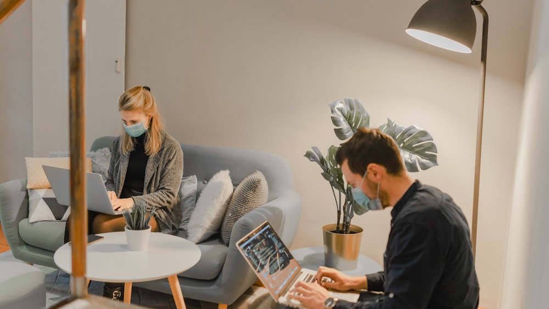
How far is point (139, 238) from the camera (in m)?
1.964
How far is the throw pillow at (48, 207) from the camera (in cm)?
273.4
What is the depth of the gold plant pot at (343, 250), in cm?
211.5
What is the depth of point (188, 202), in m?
2.797
